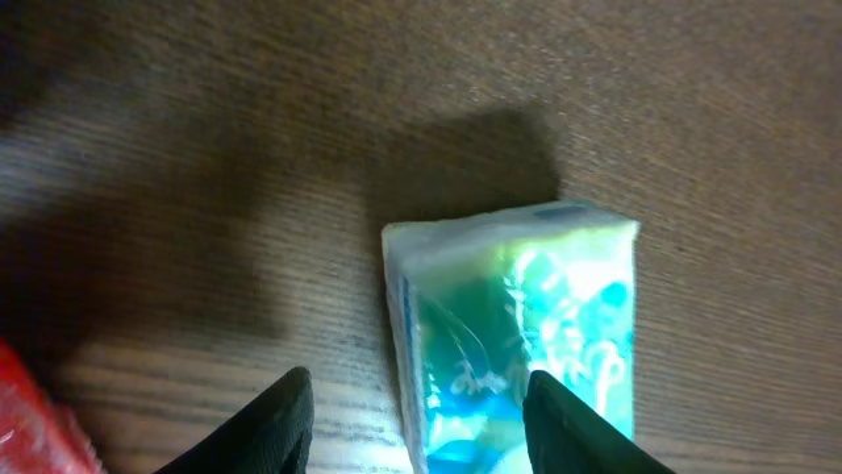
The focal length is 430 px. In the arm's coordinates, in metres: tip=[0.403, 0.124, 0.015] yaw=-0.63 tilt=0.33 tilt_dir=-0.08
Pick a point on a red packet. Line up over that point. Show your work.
Red packet: pixel (45, 445)
Spot straight below the gripper: (416, 392)
Error right in the picture: about -0.078 m
Error up in the picture: about -0.009 m
Picture right, in the arm's axes = (cos(yaw), sin(yaw)) = (cos(-0.63), sin(-0.63)) = (0.808, -0.589)
Picture up, in the arm's axes = (-sin(yaw), cos(yaw)) = (0.589, 0.808)
Move = error right * picture right + error up * picture up = -0.078 * (0.808, -0.589) + (-0.009) * (0.589, 0.808) = (-0.068, 0.039) m
Goal = tip + move = (0.403, 0.124) + (-0.068, 0.039) = (0.335, 0.163) m
Length of the move = sqrt((-0.068)^2 + 0.039^2) = 0.078 m
Lined up to begin with (within 0.02 m)? 0.078 >= 0.02, so no
